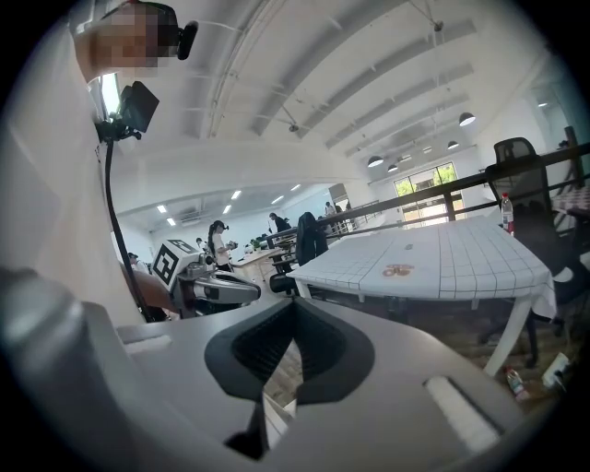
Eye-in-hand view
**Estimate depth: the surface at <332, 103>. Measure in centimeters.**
271.0 cm from the camera.

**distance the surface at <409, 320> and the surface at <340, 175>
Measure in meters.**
Close to 4.650 m.

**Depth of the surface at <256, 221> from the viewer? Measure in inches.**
The camera is 194.2 in from the surface at <256, 221>.

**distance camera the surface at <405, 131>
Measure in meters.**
Looks like 3.618 m.

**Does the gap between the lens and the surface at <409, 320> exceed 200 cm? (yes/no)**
no

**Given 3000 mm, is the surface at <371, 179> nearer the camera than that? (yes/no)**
no

